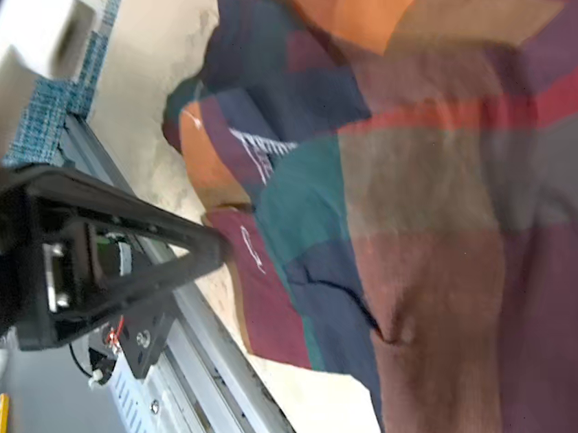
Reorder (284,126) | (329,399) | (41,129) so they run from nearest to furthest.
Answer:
(284,126), (329,399), (41,129)

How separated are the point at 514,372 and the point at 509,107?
0.083 m

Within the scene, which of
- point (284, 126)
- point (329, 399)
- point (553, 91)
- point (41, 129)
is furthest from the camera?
point (41, 129)

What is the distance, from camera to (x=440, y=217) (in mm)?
157

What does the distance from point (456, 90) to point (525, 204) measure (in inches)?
1.78

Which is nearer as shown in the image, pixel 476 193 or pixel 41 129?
pixel 476 193

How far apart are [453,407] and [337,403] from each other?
8.6 centimetres

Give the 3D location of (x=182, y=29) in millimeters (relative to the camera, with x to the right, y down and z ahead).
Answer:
(-91, -152, 420)

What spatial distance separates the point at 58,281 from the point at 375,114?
14.5 cm

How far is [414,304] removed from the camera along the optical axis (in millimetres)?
155

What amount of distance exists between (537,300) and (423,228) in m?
0.042

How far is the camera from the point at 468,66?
0.170 metres

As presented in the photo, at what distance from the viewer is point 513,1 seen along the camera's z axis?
0.173 m

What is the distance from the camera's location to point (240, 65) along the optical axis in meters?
0.309

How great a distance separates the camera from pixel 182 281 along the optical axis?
21.9cm

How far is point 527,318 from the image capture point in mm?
140

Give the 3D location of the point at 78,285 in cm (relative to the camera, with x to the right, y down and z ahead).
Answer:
(-9.0, 2.8, 20.5)

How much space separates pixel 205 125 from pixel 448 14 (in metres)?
0.112

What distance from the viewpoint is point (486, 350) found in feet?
0.479

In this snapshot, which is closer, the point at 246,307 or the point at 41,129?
the point at 246,307

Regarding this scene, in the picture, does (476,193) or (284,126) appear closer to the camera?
(476,193)

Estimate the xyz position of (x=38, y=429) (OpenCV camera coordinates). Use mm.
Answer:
(-290, 234, 554)

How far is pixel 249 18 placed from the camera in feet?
0.999
